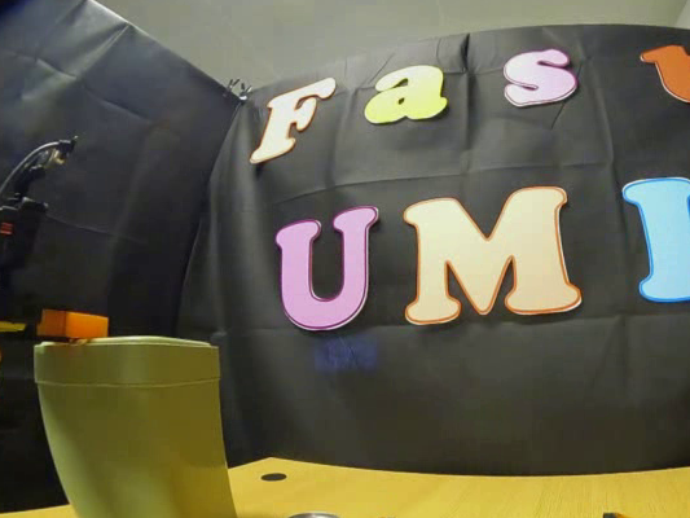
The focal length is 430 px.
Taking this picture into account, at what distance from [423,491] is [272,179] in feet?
3.17

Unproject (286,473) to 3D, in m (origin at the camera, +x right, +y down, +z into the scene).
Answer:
(-0.153, 0.486, 0.789)

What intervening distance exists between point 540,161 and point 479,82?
34.0cm

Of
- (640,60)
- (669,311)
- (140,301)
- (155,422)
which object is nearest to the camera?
(155,422)

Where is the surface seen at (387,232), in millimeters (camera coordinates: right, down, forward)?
(89, -65, 908)

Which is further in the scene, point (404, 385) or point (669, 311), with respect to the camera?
point (404, 385)

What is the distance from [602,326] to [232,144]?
1.25 meters

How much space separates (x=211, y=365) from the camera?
474 millimetres

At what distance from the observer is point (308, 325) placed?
37.37 inches

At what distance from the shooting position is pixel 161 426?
0.37 m

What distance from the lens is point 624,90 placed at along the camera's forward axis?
2.458 ft

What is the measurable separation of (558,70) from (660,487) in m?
1.03

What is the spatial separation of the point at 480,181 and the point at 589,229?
9.90 inches

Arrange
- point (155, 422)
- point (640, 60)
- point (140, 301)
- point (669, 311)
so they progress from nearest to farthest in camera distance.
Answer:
point (155, 422)
point (669, 311)
point (640, 60)
point (140, 301)

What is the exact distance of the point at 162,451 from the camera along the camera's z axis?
36.1 cm

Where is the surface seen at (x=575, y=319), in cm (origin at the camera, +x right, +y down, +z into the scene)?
(38.8, 10.4, 63.6)

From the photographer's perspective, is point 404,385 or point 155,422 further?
point 404,385

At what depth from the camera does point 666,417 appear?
0.50 metres

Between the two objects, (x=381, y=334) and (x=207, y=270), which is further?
(x=207, y=270)

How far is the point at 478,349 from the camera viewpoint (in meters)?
0.72

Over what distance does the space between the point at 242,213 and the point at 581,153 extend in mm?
869

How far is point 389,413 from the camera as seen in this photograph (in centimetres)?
78.4

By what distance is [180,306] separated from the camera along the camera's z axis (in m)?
1.21
